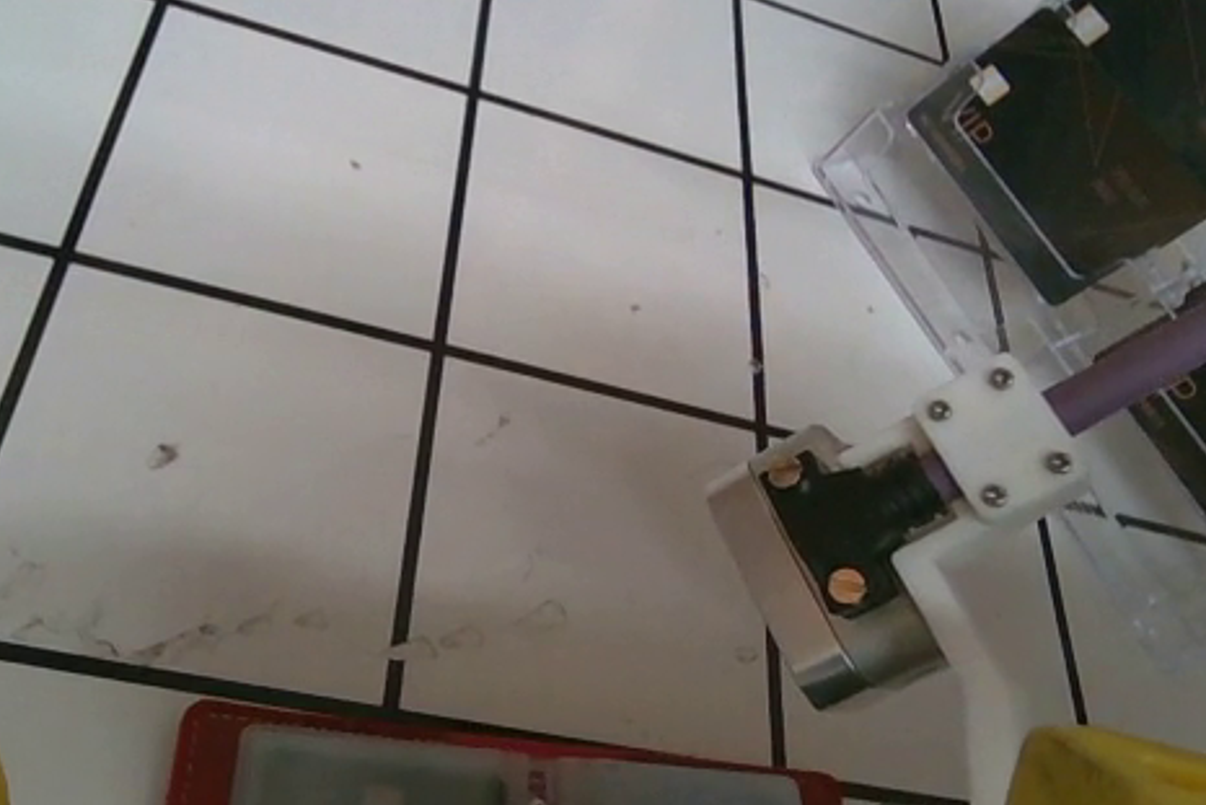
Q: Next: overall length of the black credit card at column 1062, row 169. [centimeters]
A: Approximately 8.2 cm.
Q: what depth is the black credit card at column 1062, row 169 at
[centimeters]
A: Approximately 33.3 cm.
